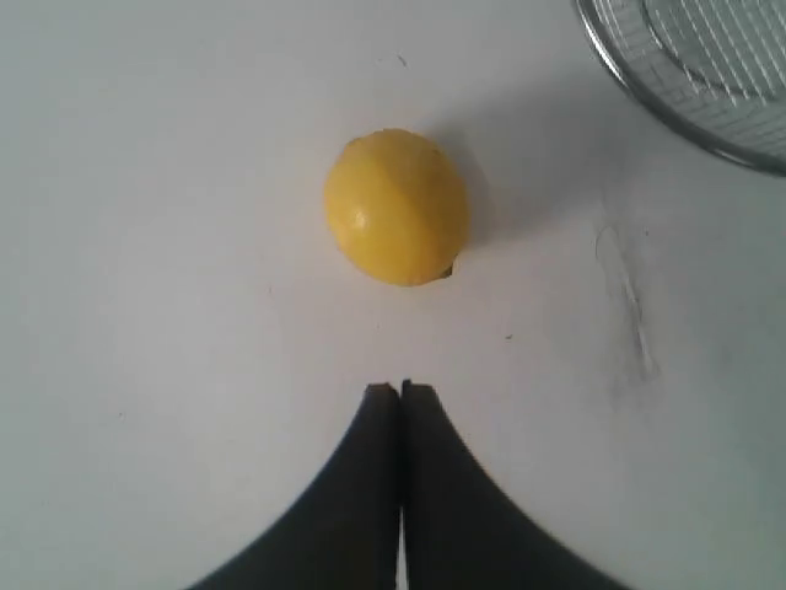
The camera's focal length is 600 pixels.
Operator: If we only count the gripper's forward direction, how far is the lemon from the fingertips in centimeters? Roughly is fine. Write numbers in words.
Robot: Twelve centimetres
Operator: image from the wrist: is it up or down to get on the lemon
Robot: Up
